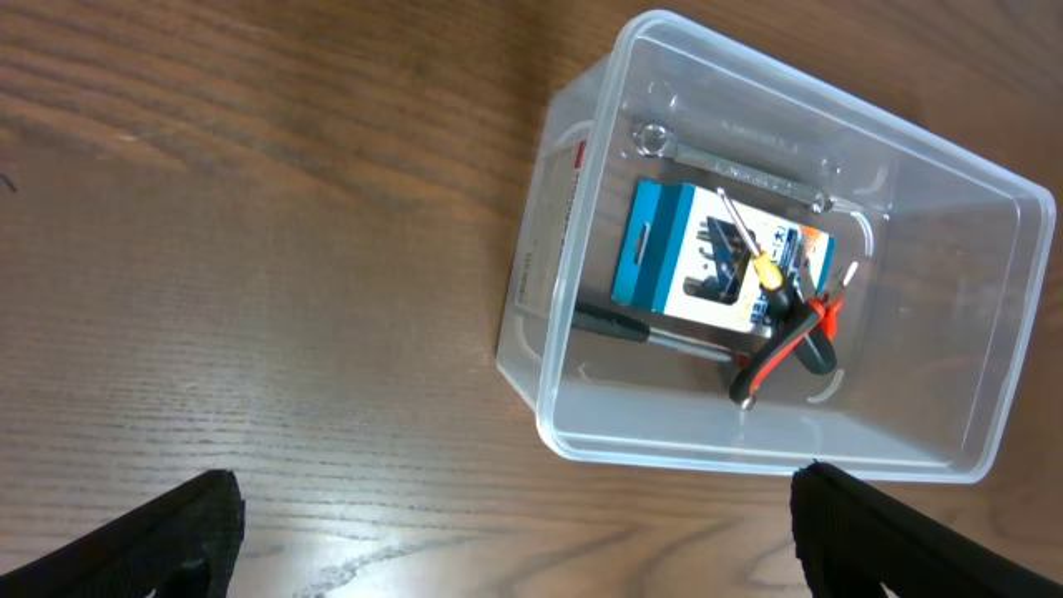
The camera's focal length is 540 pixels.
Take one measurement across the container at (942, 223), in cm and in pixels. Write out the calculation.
Actual span ≈ 18.6 cm
Edge pixels: (731, 470), (821, 82)
Span in the image = √((821 − 731)² + (470 − 82)²) = 398 px
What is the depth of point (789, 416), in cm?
37.2
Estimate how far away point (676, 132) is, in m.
0.33
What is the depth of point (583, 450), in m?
0.22
